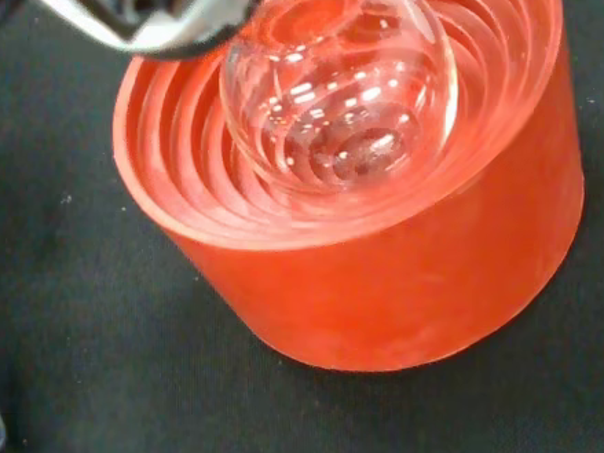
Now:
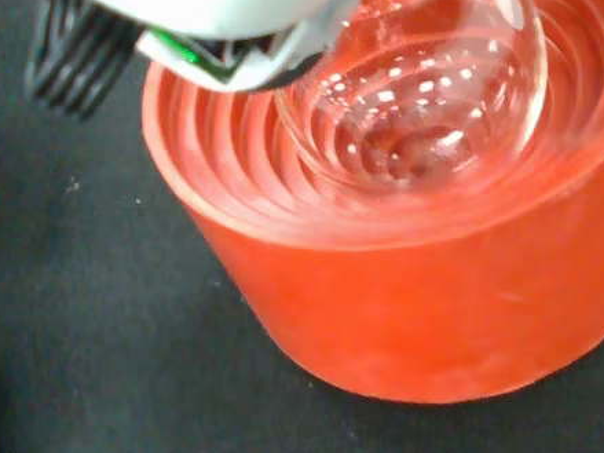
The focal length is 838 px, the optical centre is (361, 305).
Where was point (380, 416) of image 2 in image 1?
[340, 385]
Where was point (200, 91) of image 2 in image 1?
[161, 114]
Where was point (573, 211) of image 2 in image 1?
[471, 203]
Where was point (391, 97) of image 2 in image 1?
[321, 114]
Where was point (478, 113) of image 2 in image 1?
[404, 115]
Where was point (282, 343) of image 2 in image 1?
[252, 328]
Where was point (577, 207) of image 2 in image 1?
[474, 200]
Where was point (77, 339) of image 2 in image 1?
[78, 335]
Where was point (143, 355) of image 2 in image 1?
[136, 346]
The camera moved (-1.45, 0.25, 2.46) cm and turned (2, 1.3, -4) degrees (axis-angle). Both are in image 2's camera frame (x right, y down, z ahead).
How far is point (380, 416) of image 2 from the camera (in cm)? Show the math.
Match in image 1: (340, 385)
Lens distortion: small
With the camera's turn undone = (340, 385) rotated by (-2, -1.3, 4) degrees = (314, 412)
Shift in x = 314 - 380 = -66 px
Pixels from centre = 314 - 361 = -47 px
Depth = (focal length * move right - pixels from centre * move ahead) / shift = (838 * (-1.45) - (-47) * 2.46) / (-66) = (-1215.1 - (-115.62)) / (-66) = -1099.48 / (-66) = 16.7 cm
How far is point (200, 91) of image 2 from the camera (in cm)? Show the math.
Match in image 1: (161, 114)
Lens distortion: small
With the camera's turn undone = (161, 114) rotated by (-2, -1.3, 4) degrees = (155, 129)
Shift in x = 155 - 200 = -45 px
Pixels from centre = 155 - 361 = -206 px
Depth = (focal length * move right - pixels from centre * move ahead) / shift = (838 * (-1.45) - (-206) * 2.46) / (-45) = (-1215.1 - (-506.76)) / (-45) = -708.34 / (-45) = 15.7 cm
